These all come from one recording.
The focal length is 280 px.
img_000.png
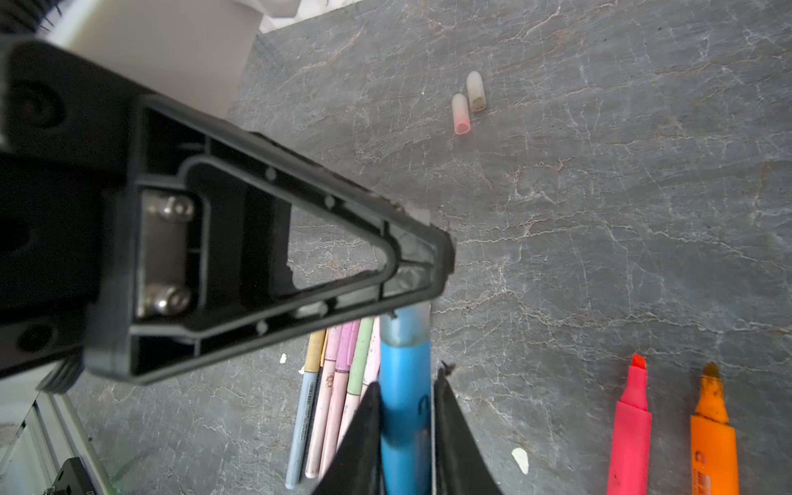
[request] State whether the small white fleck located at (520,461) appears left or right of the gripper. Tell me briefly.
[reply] Right!
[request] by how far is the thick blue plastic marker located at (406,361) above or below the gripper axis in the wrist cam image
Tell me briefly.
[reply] 0.9 inches up relative to the gripper axis.
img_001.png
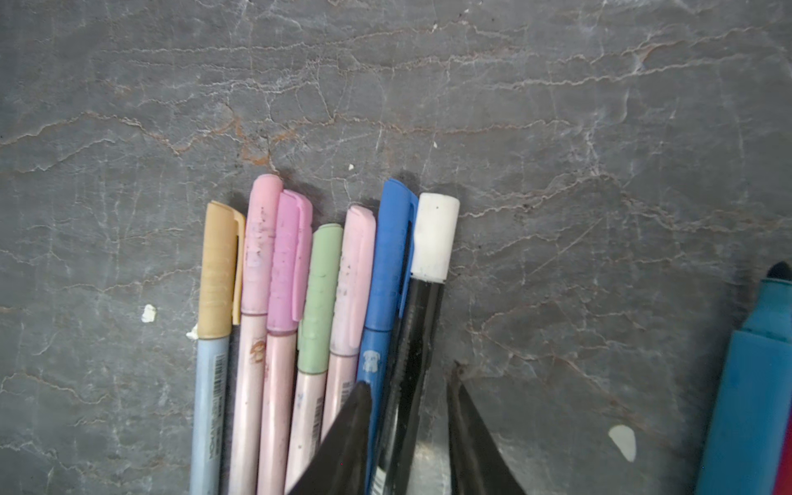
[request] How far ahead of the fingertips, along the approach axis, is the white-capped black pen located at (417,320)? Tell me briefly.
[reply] Around 0.9 inches to go.
